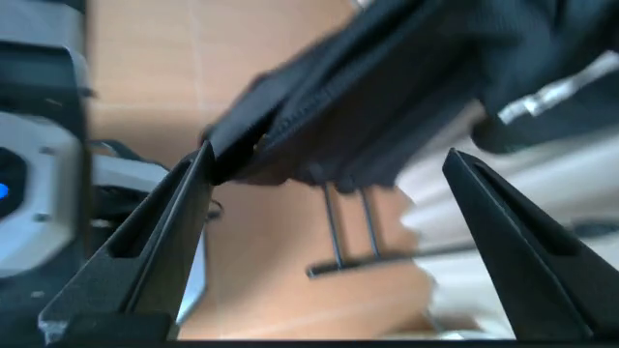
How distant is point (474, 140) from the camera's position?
2.874 feet

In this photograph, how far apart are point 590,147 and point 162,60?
131.1 centimetres

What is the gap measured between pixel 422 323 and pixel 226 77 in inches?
47.20

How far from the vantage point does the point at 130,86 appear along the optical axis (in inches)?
43.94

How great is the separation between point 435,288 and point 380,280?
0.24 meters

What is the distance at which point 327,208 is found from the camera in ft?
3.93

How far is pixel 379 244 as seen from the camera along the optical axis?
3.958 feet

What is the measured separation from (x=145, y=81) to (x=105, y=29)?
0.25m

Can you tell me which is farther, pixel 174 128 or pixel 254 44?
pixel 254 44

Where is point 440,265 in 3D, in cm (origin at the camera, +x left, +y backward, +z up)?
(-49.8, -116.3, -33.7)

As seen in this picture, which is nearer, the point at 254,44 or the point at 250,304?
the point at 250,304

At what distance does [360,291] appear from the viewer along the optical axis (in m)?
1.14

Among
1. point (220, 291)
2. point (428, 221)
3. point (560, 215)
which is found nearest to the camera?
point (560, 215)

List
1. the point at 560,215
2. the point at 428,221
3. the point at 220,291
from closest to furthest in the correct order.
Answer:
the point at 560,215, the point at 220,291, the point at 428,221

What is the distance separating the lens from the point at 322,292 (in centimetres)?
109.6

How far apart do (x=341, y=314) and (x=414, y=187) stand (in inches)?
22.08

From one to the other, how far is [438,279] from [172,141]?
113.0 centimetres

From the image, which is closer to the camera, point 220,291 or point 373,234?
point 220,291

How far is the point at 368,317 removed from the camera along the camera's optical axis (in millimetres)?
1116

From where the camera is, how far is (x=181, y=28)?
1.24 metres

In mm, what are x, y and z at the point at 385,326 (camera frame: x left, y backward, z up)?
(-284, -1125, -545)

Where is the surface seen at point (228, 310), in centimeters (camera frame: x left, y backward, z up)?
(24.6, -99.7, -43.3)

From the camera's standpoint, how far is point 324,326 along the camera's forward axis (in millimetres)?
1065
